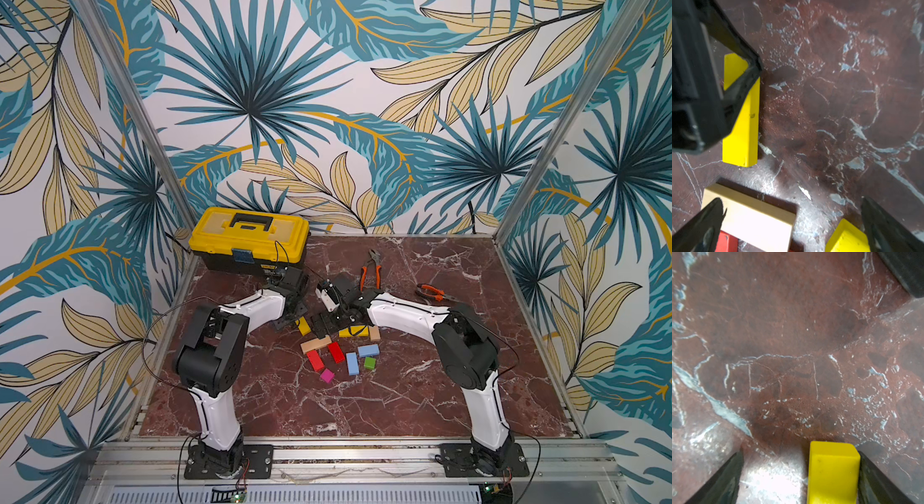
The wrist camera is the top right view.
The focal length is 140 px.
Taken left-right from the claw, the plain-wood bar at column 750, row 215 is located 4 cm to the left.
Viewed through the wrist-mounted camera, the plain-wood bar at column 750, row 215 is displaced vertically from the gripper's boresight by 3 cm down.
